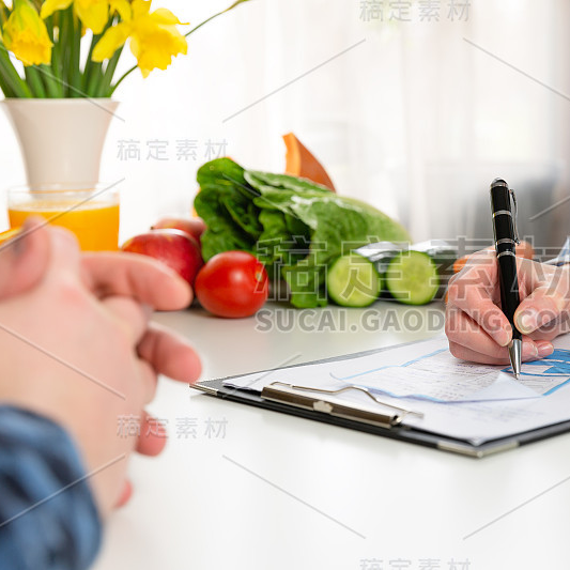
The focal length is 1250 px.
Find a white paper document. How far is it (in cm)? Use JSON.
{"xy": [481, 386], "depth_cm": 70.6}
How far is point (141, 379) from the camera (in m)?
0.45
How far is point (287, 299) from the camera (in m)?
1.06
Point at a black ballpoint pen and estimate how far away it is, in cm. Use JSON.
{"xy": [506, 260], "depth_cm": 77.4}
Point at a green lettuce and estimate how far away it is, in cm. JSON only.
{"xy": [285, 225], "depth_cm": 102.6}
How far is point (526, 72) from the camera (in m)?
1.28
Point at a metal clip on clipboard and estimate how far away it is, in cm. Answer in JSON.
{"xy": [336, 407], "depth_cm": 66.7}
